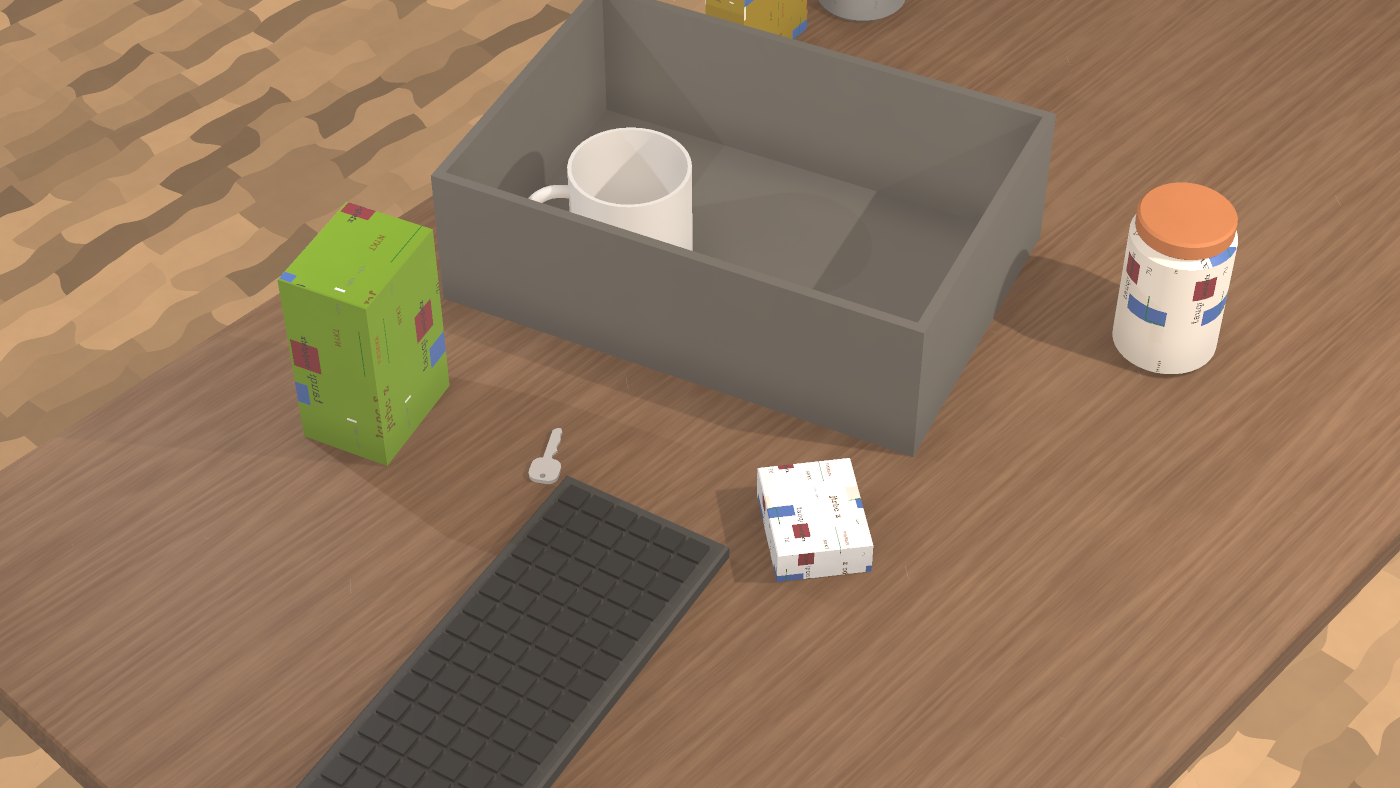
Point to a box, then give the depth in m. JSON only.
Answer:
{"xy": [814, 520], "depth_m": 1.602}

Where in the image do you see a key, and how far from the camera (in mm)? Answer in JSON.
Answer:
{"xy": [547, 463], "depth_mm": 1673}

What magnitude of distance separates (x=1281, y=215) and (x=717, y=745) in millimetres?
674

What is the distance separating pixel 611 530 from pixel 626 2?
47.4 cm

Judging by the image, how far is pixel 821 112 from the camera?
185.2 cm

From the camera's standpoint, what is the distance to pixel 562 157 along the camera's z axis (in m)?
1.90

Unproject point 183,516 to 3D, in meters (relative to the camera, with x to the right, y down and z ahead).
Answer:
(-0.355, 0.084, 1.643)

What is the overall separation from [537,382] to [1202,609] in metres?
0.50

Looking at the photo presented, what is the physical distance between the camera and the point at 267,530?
1.63 meters

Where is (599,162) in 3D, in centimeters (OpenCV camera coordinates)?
(-7.6, -17.5, 180.6)

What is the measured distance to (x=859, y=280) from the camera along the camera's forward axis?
1.81 m

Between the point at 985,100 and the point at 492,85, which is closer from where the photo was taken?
the point at 985,100

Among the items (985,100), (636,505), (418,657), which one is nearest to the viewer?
(418,657)

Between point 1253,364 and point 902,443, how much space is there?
277 millimetres

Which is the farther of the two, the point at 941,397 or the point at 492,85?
the point at 492,85

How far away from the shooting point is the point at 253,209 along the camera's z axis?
308.4 centimetres

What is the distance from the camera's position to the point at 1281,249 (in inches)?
72.26

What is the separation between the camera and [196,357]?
175.3 cm

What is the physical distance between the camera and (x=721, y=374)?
1714 mm
